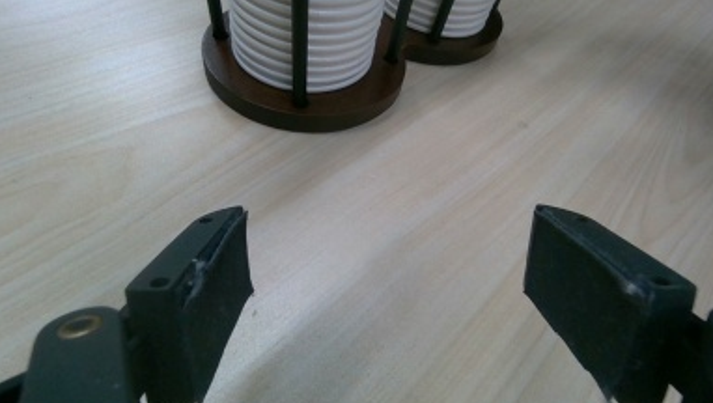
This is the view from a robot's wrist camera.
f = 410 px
Looking at this photo, what's the depth of point x=465, y=303? A rough figure will do.
about 0.15 m
For my depth test, please say which of point x=2, y=374 and point x=710, y=247 is the farther object.
point x=710, y=247
camera to point x=691, y=219 longer than camera to point x=486, y=254? Reply YES or NO.
YES
depth from camera for point x=38, y=36
A rough figure will do.
about 0.20 m
Depth estimate for point x=60, y=79, please. A rough figure will do.
about 0.18 m
